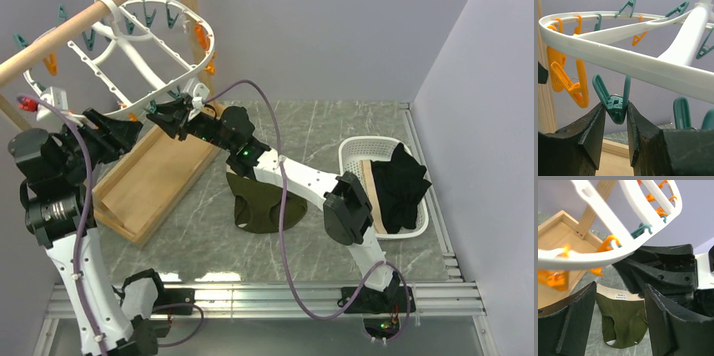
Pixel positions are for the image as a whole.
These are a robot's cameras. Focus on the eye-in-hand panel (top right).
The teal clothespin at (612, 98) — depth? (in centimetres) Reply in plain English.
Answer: About 13.5 centimetres from the camera.
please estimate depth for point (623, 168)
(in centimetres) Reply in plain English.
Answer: Estimated at 48.2 centimetres.
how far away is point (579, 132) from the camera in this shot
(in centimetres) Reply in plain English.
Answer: Somewhere near 7.2 centimetres.
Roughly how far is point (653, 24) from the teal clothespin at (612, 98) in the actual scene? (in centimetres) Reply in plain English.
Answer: Somewhere around 12.9 centimetres.
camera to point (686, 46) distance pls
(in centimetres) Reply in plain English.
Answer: Roughly 11.2 centimetres.
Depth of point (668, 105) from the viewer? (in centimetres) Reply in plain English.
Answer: Around 69.5 centimetres.
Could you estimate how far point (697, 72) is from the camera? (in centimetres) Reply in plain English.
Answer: Estimated at 7.9 centimetres.
